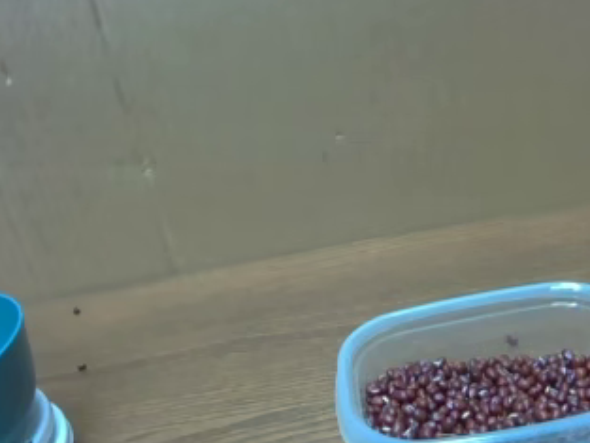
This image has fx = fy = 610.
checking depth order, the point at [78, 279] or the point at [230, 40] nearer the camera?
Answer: From the camera's viewpoint, the closer of the point at [78, 279] and the point at [230, 40] is the point at [230, 40].
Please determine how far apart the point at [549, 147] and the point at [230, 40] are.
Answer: As the crow flies, the point at [549, 147] to the point at [230, 40] is 321 mm.
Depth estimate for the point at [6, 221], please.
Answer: The range from the camera to the point at [6, 221] is 636 mm.
